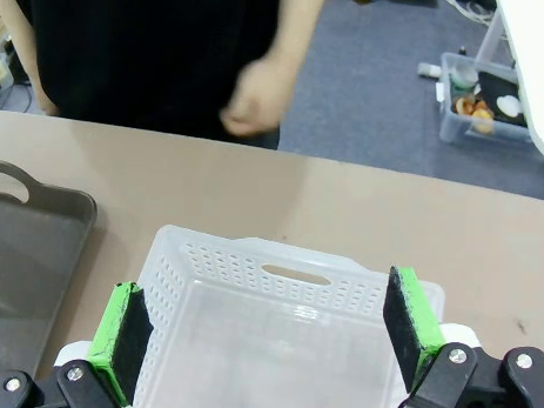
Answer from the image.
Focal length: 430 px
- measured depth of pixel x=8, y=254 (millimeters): 375
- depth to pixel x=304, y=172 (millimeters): 421
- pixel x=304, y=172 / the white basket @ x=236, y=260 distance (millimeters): 141
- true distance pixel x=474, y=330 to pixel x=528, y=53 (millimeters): 411
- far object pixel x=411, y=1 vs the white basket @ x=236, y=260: pixel x=411, y=1
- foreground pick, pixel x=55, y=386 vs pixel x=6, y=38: pixel x=55, y=386
